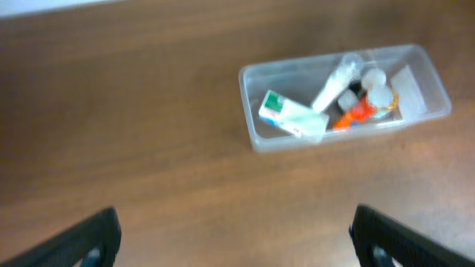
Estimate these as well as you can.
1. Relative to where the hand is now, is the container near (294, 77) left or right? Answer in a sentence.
In this image, the container near (294, 77) sits on the gripper's right.
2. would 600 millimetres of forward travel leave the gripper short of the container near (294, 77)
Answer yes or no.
no
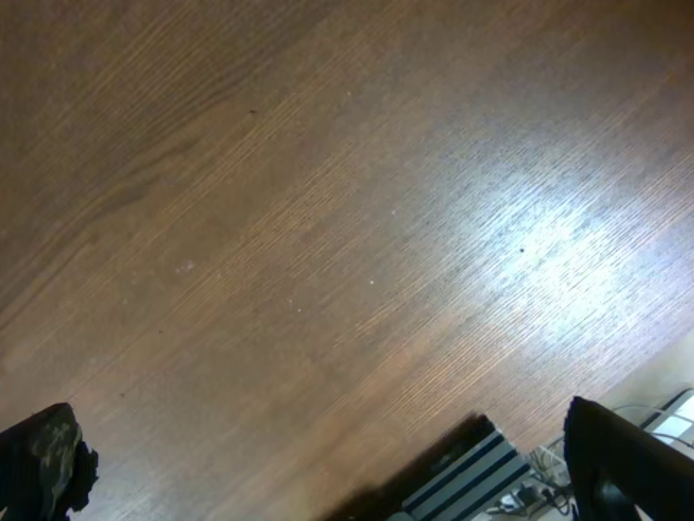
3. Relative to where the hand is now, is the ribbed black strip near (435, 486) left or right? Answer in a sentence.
In this image, the ribbed black strip near (435, 486) sits on the gripper's right.
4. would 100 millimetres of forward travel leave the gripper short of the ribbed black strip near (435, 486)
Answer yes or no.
yes
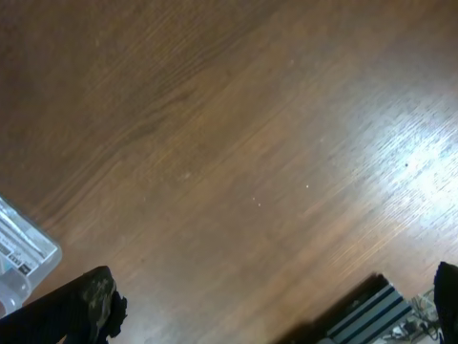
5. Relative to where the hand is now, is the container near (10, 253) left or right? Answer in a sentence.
In this image, the container near (10, 253) sits on the gripper's left.
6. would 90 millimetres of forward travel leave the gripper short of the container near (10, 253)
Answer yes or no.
yes
